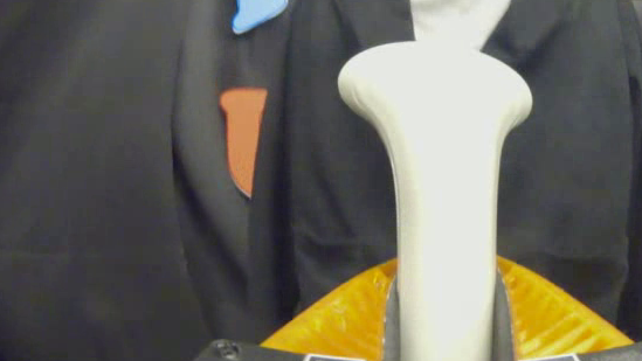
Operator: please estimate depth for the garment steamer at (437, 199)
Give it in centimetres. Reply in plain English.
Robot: I'd estimate 12.3 cm.
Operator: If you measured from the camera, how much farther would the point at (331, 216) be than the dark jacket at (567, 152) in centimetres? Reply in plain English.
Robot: Roughly 8.8 cm.
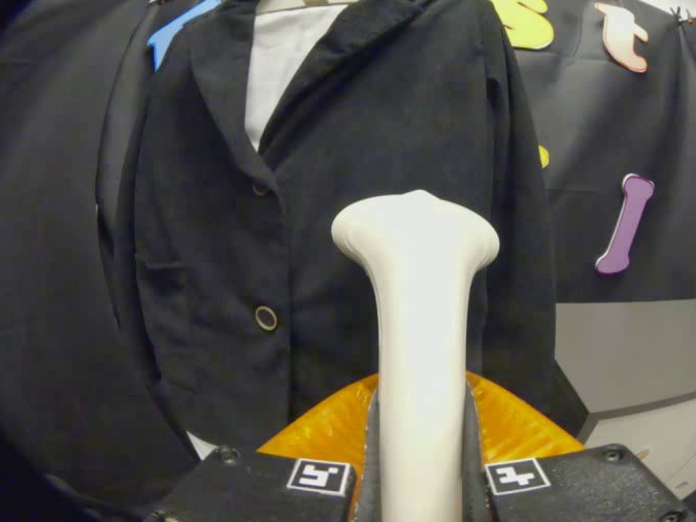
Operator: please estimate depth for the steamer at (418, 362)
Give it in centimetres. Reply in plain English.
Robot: I'd estimate 11.5 cm.
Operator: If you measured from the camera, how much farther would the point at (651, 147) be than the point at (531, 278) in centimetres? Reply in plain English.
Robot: Roughly 26.7 cm.
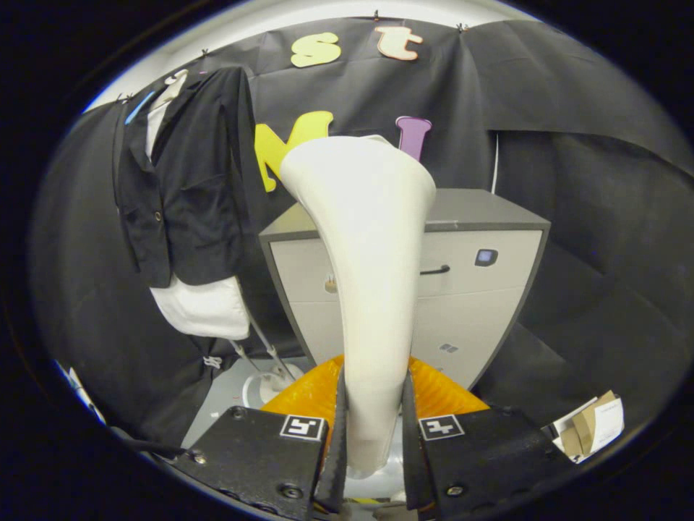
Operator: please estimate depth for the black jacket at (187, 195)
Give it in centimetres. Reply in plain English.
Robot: I'd estimate 39.5 cm.
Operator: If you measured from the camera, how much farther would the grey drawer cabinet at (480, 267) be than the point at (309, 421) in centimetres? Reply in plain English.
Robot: Roughly 31.2 cm.
